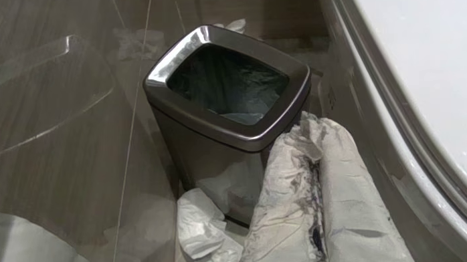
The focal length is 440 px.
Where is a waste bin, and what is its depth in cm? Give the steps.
Position in the image: (225, 85)
Edge pixels: (182, 182), (250, 38)
Size in pixels = sqrt((250 - 182)^2 + (182 - 38)^2) = 159 px
Real size ≈ 29.2 cm
Distance = focal length * real size / size in pixels = 440 * 29.2 / 159 = 80.8 cm
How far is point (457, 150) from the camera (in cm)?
38.4
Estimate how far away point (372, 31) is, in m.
0.477
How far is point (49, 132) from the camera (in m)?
0.372
